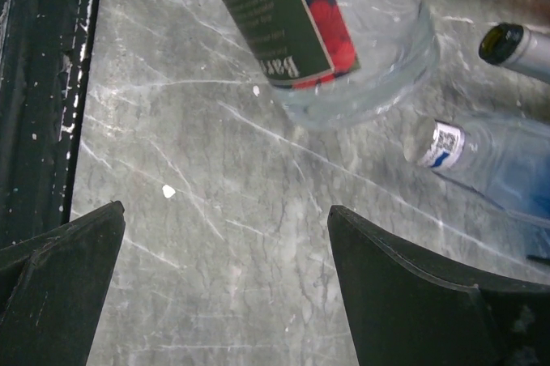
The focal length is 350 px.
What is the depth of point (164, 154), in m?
0.28
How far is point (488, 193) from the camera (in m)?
0.21
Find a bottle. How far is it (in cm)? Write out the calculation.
Pixel: (501, 155)
Opposite edges: (485, 199), (510, 116)
Apparent size = √((510 - 485)² + (199 - 116)²) = 87 px
Actual size ≈ 5.3 cm
Depth = focal length × actual size / apparent size = 350 × 5.3 / 87 = 21.3 cm
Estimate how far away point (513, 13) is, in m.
0.31
